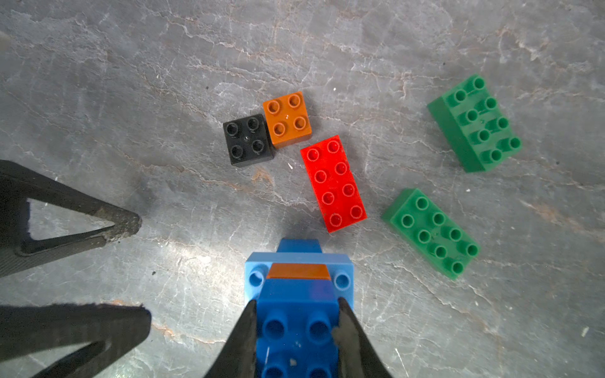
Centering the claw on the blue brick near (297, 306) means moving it 0 mm to the left and 14 mm up.
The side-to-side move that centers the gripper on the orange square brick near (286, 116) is 9 mm to the left.
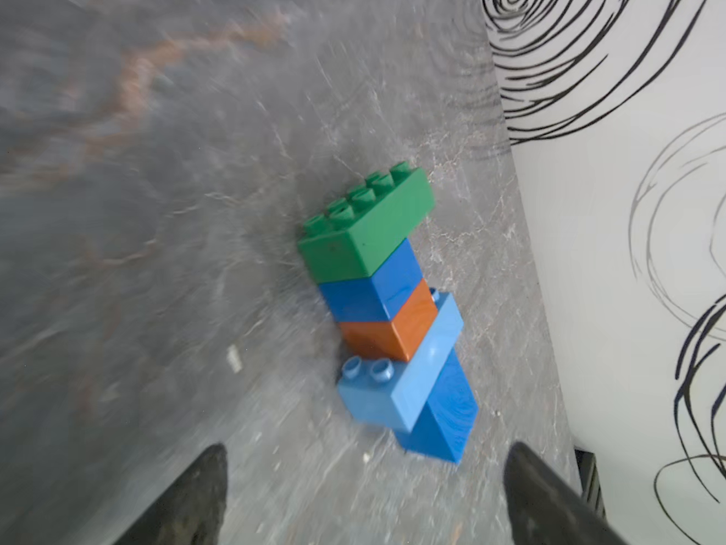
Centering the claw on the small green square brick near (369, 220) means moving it 2 mm to the right and 33 mm up.
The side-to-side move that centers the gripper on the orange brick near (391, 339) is 11 mm to the right.
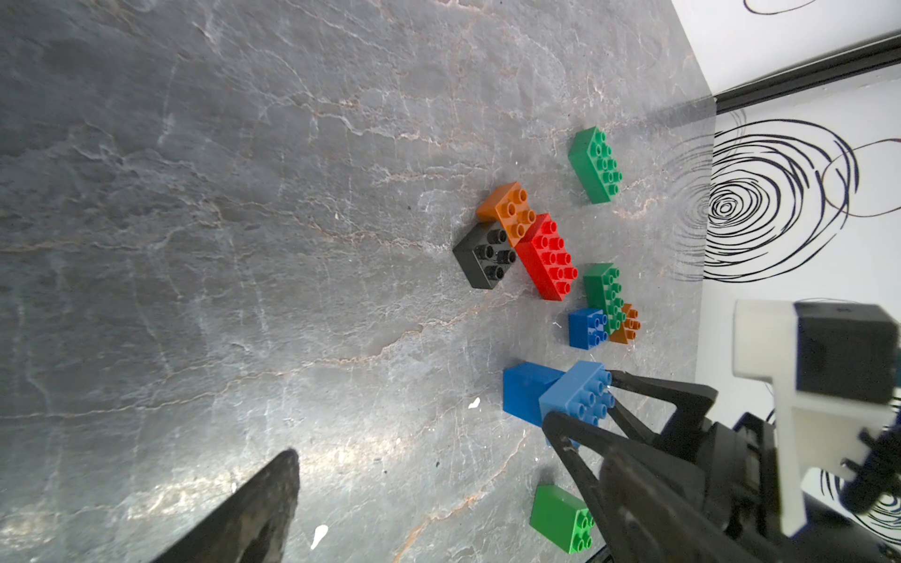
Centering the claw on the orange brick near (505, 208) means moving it 38 mm to the right and 36 mm up.
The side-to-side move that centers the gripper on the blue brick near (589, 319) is 135 mm to the right.
